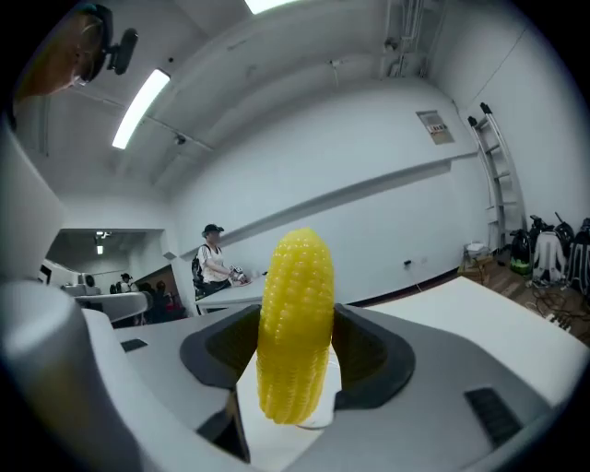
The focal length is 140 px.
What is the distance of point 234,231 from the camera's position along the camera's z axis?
2034 millimetres

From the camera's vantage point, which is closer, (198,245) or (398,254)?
(398,254)

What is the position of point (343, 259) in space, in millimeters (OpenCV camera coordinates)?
(585, 288, 1666)

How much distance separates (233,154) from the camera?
1.946 m

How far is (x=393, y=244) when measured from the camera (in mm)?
1477

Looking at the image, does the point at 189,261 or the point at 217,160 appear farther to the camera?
the point at 189,261

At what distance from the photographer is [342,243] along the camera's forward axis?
5.456ft

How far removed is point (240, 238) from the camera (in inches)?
82.79

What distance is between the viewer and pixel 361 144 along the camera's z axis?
56.18 inches

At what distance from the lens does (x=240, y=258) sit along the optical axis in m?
2.125

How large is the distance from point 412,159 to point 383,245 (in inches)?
44.01

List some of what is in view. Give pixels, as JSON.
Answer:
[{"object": "yellow corn cob", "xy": [295, 327]}]

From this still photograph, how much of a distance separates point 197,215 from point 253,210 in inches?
49.90

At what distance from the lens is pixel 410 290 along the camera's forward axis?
137.4 cm

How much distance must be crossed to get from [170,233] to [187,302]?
153.2cm

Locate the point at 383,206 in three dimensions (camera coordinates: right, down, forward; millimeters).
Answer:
(1051, -353, 1492)

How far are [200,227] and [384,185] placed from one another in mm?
2936

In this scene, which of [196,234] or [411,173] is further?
[196,234]
